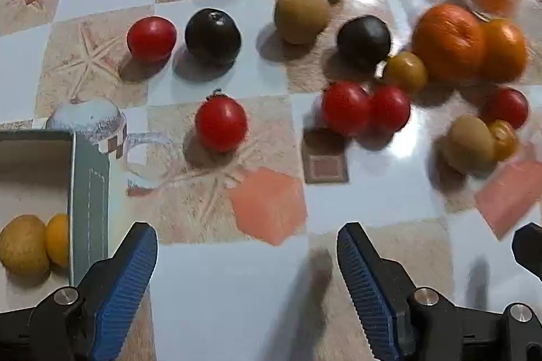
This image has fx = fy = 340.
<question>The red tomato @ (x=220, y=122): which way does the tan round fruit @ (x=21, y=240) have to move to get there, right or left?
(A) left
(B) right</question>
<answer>B</answer>
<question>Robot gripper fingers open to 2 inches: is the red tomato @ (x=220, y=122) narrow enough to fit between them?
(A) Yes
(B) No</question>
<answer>A</answer>
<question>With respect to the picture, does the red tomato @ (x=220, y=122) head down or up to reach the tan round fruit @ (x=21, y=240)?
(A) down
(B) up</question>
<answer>A</answer>
